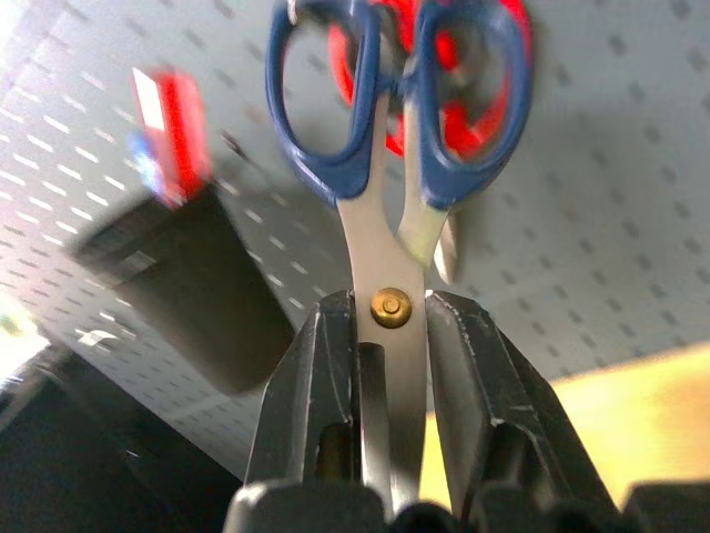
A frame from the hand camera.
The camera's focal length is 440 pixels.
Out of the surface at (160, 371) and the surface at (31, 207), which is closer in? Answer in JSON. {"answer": "surface at (31, 207)"}
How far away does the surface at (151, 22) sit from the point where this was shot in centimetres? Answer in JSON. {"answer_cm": 23.4}
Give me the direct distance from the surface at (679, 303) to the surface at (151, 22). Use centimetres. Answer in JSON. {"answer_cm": 35.5}
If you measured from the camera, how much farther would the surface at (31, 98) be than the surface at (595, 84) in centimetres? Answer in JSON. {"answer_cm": 7.7}
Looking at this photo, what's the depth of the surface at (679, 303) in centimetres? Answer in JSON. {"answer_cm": 27.2}
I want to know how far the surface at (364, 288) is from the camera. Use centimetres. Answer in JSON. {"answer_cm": 9.8}
